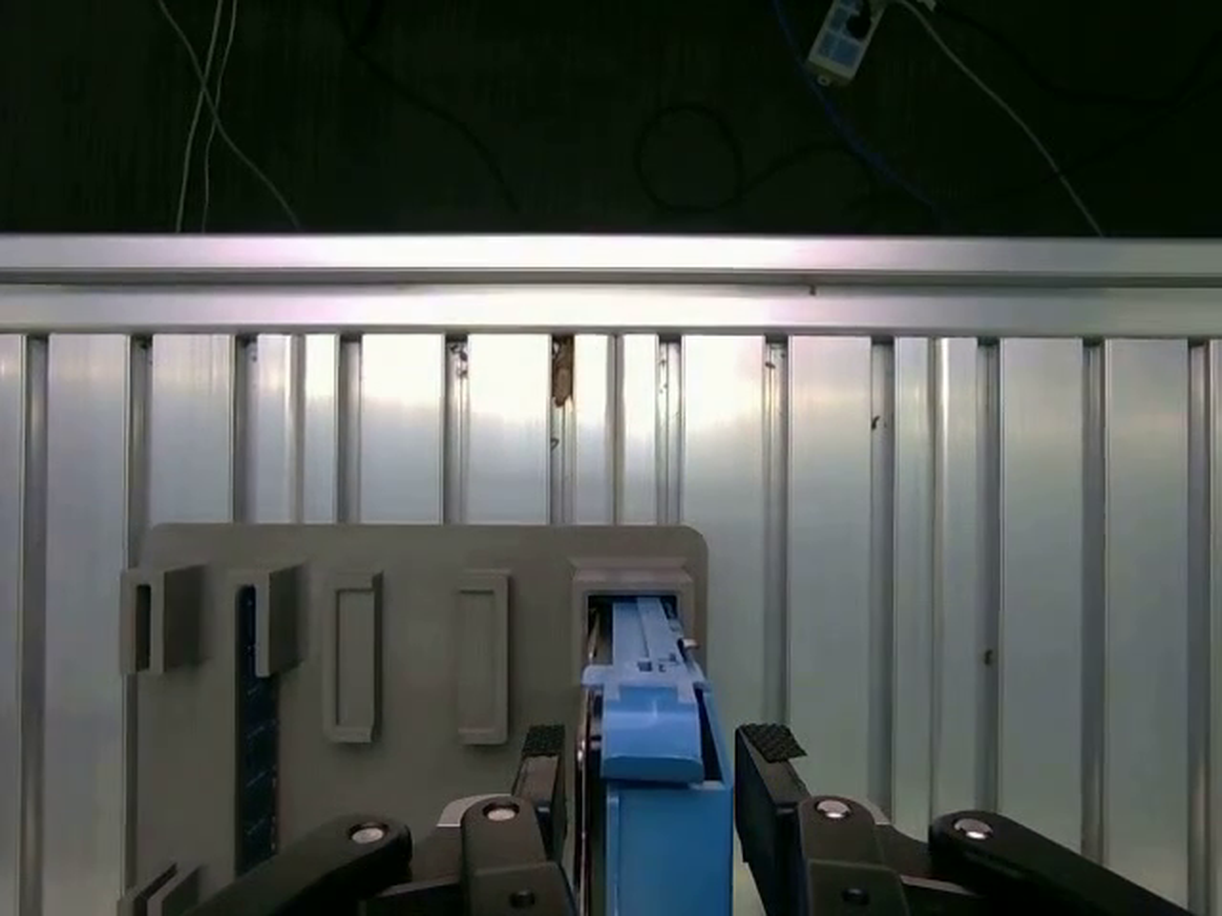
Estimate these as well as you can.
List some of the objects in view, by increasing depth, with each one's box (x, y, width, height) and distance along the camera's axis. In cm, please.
- dark blue circuit board: [235, 588, 44, 288], 25.9 cm
- gray plastic board: [120, 525, 586, 370], 27.5 cm
- white power strip: [806, 0, 82, 84], 111.7 cm

